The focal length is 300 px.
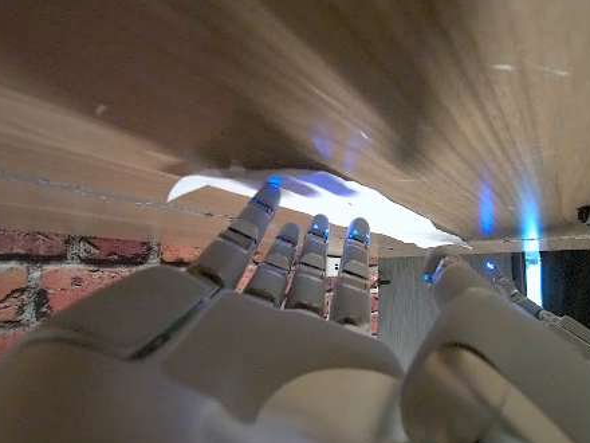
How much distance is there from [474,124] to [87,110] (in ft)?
0.45

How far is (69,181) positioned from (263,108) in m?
0.15

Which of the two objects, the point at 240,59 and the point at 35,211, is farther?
the point at 35,211

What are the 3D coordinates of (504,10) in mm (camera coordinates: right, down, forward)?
(45, -42, 61)

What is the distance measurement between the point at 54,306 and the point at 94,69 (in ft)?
1.40

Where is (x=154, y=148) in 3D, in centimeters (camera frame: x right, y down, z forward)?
(-6.0, -2.9, 14.3)

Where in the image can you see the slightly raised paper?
(362, 214)

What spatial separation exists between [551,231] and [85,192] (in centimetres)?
46.4

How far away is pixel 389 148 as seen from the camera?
5.12 inches

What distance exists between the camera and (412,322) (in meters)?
1.81

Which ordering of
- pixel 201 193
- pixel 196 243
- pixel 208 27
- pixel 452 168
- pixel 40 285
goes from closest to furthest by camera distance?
pixel 208 27, pixel 452 168, pixel 201 193, pixel 40 285, pixel 196 243

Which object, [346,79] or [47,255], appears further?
[47,255]

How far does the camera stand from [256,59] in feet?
0.27

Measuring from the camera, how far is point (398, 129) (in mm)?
113

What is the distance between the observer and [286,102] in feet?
0.33

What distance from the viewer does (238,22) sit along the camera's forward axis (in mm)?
72

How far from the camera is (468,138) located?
0.384ft

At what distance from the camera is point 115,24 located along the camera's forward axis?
0.251 feet
